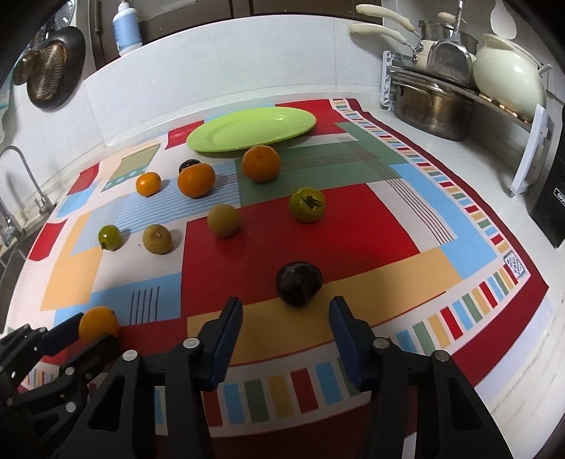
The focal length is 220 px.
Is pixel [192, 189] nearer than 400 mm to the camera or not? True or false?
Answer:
true
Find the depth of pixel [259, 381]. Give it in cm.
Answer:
10.3 cm
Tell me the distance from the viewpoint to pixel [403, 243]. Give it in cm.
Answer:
16.0 cm
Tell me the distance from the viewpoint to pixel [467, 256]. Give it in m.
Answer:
0.143 m
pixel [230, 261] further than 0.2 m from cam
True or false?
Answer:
false
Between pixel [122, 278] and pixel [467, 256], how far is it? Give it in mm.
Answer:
311 mm
